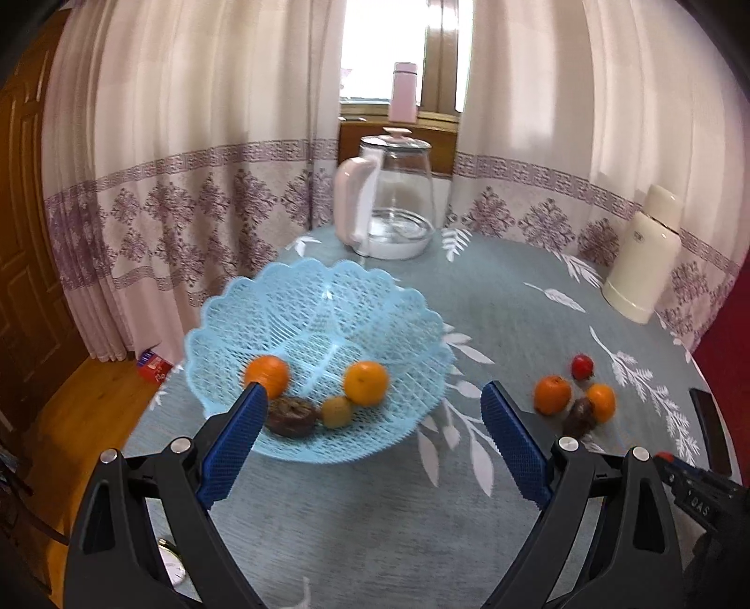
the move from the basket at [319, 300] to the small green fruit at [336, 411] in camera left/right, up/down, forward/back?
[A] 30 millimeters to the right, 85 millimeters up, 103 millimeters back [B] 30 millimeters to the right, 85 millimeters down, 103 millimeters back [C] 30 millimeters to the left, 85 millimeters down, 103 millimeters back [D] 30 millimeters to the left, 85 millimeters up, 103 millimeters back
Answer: B
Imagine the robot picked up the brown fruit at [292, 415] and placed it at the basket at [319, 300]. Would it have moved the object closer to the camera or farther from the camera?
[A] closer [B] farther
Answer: B
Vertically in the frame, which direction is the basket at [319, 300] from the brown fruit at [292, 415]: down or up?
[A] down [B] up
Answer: B
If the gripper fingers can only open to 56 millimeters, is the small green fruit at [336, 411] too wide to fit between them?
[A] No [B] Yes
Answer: A
